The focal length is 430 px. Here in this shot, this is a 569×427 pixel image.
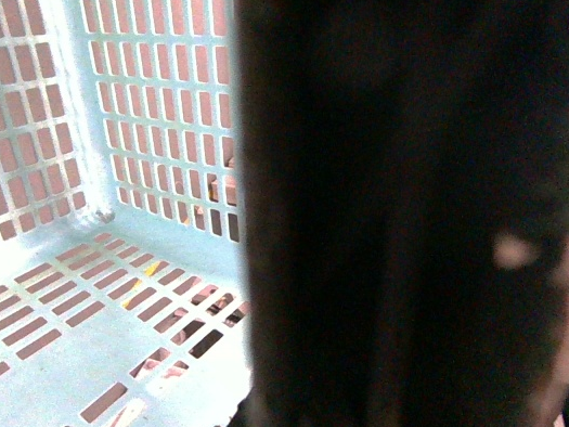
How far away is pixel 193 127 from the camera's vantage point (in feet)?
0.91

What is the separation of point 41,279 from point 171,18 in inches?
7.55

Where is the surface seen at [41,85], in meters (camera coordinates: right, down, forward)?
(-0.163, -0.086, 0.287)

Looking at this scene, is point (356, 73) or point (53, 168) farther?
point (53, 168)

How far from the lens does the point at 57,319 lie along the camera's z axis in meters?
0.27

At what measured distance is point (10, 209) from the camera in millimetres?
303

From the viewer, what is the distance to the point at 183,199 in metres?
0.28

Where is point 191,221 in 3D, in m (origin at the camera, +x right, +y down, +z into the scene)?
(-0.068, 0.006, 0.317)

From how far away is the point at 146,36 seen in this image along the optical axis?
0.27 m

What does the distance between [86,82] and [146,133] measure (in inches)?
2.06

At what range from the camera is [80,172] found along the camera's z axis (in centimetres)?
32.0

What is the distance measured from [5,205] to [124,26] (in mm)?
154

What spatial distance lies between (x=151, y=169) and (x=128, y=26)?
99 millimetres

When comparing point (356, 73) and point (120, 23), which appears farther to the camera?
point (120, 23)

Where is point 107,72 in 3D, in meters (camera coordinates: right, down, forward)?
(-0.122, -0.098, 0.295)

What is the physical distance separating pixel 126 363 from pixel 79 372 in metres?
0.02

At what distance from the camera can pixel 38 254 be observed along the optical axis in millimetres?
312

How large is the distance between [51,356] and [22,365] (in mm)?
15

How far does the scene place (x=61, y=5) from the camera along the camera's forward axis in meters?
0.27

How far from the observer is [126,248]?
314 mm
